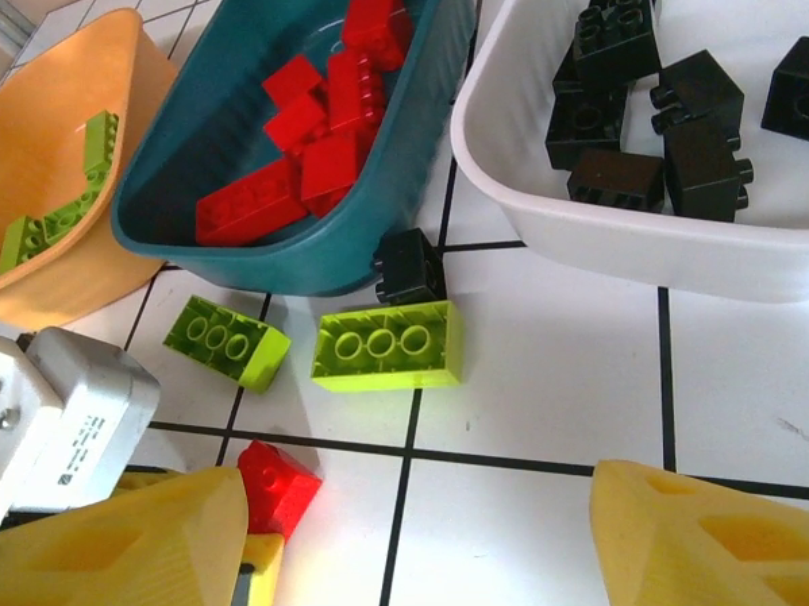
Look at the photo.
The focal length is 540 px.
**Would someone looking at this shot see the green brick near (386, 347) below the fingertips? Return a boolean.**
False

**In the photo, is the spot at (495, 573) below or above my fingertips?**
Below

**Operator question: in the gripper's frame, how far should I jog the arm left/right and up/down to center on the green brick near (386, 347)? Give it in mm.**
Left: 10 millimetres; down: 53 millimetres

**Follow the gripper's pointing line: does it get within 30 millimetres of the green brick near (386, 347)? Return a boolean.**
False

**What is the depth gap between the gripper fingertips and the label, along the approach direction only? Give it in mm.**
Approximately 45 millimetres

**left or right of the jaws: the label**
Left

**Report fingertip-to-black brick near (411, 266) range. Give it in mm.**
Approximately 144 millimetres

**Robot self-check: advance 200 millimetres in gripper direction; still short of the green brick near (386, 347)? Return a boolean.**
False

